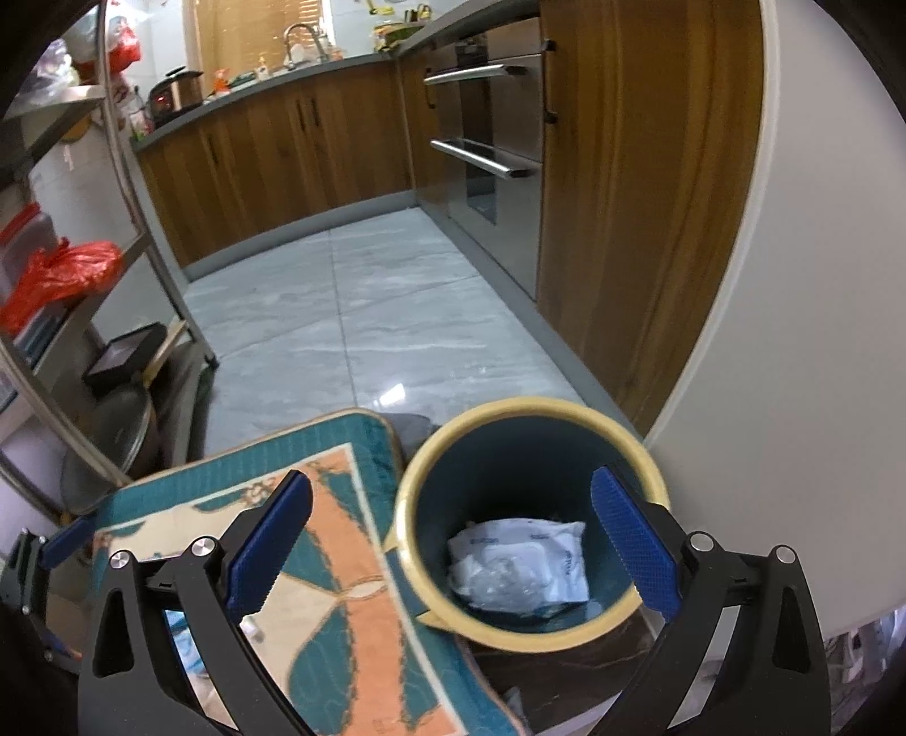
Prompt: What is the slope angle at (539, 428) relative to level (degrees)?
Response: 78 degrees

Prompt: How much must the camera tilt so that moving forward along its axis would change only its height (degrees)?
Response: 44 degrees

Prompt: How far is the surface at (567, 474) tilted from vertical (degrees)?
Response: 11 degrees

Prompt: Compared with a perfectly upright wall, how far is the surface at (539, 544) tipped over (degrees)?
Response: 44 degrees

